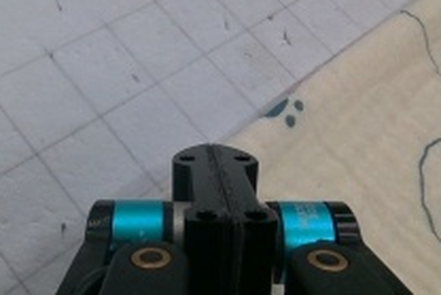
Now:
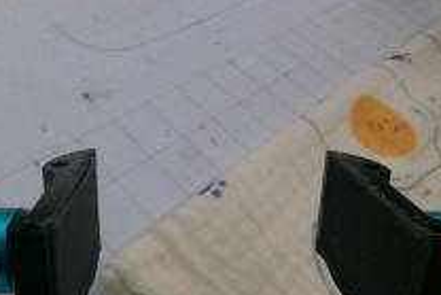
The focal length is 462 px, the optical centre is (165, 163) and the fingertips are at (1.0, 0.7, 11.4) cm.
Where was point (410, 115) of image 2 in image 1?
out of view
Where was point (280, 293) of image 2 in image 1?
[379, 251]
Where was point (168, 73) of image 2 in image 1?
out of view
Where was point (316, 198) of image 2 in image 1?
[422, 125]
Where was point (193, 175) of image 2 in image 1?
[261, 81]
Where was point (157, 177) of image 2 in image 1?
[214, 82]
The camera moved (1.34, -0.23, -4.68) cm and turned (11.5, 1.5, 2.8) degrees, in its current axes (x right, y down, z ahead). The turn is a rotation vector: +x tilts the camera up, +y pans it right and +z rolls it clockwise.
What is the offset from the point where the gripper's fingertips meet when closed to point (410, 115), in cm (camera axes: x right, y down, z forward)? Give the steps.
Same point in image 1: out of view, so can't triangulate
Depth ~ 24.3 cm
Right of the camera = (x - centre x) * depth / focal length = (410 - 165) * 24.3 / 462 = 12.9 cm
Down from the camera = (y - centre y) * depth / focal length = (115 - 163) * 24.3 / 462 = -2.5 cm
From the fingertips = (right, down, depth) - fingertips = (12.9, -2.5, 24.3) - (1.0, 0.7, 11.4) = (11.9, -3.2, 12.9) cm
If I closed now, would that point be between the fingertips? no
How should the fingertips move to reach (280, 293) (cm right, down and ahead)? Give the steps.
Same point in image 1: (379, 251)
Lens distortion: small
Without the rotation = (379, 251) rotated by (-11.5, -1.5, -2.8) degrees = (383, 339)
Disparity in x = 383 - 280 = 103 px
Pixels from centre = 383 - 165 = 218 px
Depth = (focal length * move right - pixels from centre * move ahead) / disparity = (462 * 1.34 - 218 * (-4.68)) / 103 = (619.08 - (-1020.24)) / 103 = 1639.32 / 103 = 15.9 cm
Right of the camera = (x - centre x) * depth / focal length = (280 - 165) * 15.9 / 462 = 4.0 cm
Down from the camera = (y - centre y) * depth / focal length = (293 - 163) * 15.9 / 462 = 4.5 cm
From the fingertips = (right, down, depth) - fingertips = (4.0, 4.5, 15.9) - (1.0, 0.7, 11.4) = (3.0, 3.8, 4.5) cm
If I closed now, would that point be between the fingertips? no
